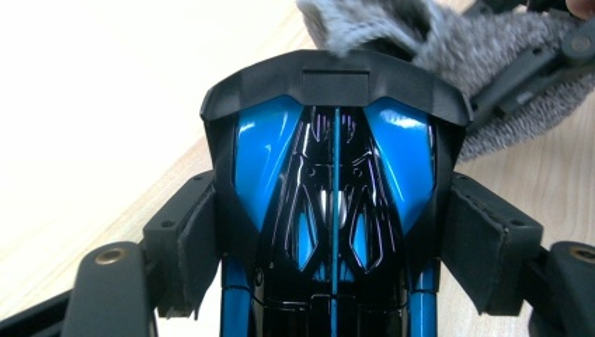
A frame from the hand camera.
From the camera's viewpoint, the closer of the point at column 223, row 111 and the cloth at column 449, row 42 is the point at column 223, row 111.
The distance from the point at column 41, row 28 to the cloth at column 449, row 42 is 0.317 metres.
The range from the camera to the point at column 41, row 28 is 0.255 metres.
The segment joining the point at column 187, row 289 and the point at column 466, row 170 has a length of 0.195 metres.
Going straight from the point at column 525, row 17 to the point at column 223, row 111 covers 0.111 metres.
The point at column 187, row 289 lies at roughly 0.067 metres from the camera.
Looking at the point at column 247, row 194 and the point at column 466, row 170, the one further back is the point at column 466, row 170.
